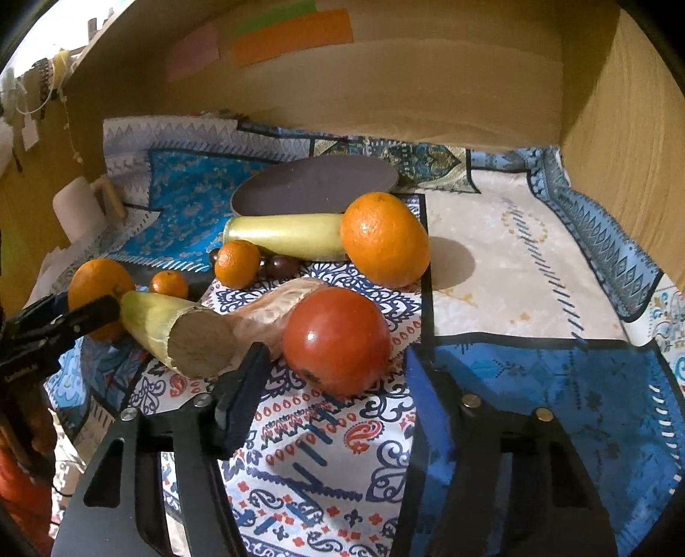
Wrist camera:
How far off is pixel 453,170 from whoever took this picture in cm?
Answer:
Approx. 32.6 centimeters.
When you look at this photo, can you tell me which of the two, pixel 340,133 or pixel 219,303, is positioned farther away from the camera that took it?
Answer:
Pixel 340,133.
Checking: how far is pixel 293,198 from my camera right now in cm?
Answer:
Approx. 29.4 centimeters.
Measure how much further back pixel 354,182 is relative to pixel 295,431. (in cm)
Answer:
Approx. 19.6 centimeters.
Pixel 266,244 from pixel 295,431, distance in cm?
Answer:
Approx. 13.8 centimeters.
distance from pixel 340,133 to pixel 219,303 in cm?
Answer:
Approx. 33.1 centimeters.
